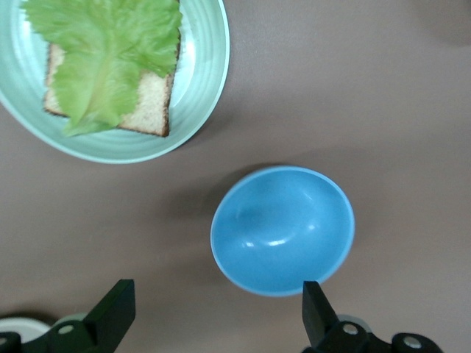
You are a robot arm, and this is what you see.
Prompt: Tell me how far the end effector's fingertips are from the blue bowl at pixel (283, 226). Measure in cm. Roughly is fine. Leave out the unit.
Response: 15

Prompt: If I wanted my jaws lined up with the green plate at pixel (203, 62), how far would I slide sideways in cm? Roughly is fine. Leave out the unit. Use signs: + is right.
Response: -2

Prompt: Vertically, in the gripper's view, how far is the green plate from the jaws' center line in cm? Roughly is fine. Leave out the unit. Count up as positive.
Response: 16

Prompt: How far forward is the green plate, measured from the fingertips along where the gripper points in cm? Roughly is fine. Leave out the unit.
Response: 10

